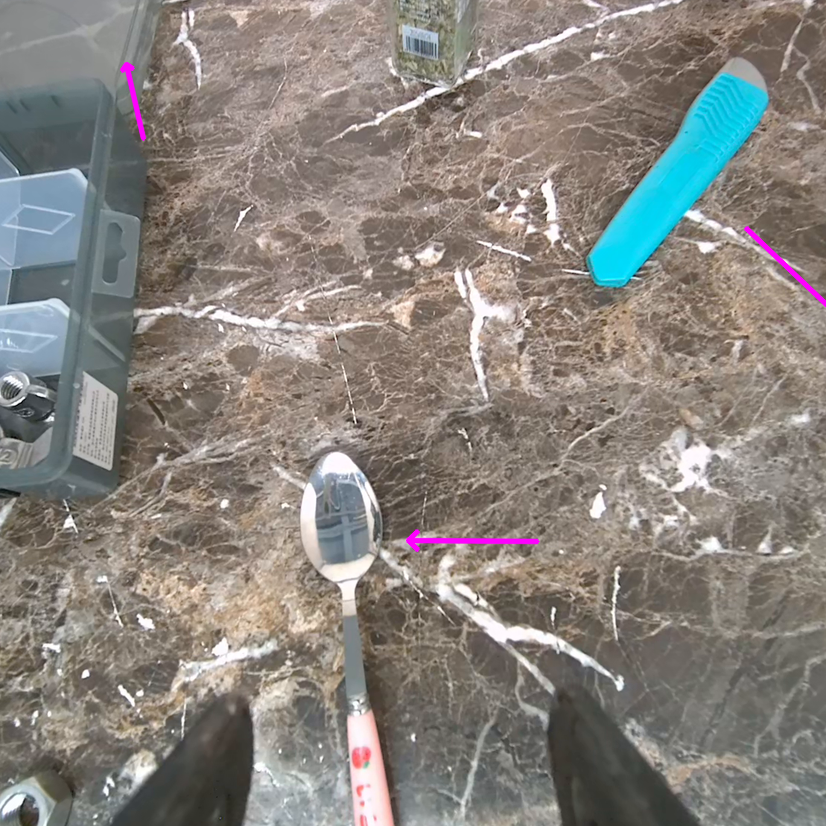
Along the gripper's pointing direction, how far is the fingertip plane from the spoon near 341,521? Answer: The fingertips would come level with the spoon near 341,521 after a forward move of 105 mm.
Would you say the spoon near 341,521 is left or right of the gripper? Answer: From the hand's current position, the spoon near 341,521 is to the left.
